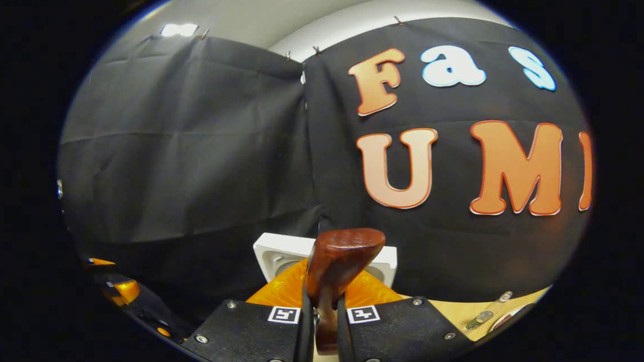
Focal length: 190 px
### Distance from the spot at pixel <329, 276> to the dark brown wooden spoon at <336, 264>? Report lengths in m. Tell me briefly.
It comes to 0.01 m.

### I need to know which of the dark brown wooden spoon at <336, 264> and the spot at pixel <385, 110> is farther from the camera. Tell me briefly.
Looks like the spot at pixel <385, 110>.

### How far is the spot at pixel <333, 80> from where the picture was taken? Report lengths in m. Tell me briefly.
Looks like 0.82 m.

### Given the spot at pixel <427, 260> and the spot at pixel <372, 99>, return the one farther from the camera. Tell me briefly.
The spot at pixel <372, 99> is deeper.

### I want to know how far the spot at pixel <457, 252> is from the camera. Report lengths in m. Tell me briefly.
Roughly 0.44 m.

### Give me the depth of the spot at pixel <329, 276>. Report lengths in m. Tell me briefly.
0.07 m.

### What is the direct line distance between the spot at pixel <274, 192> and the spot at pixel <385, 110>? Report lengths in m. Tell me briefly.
It's about 0.62 m.

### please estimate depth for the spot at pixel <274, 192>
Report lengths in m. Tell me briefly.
Maybe 0.80 m.

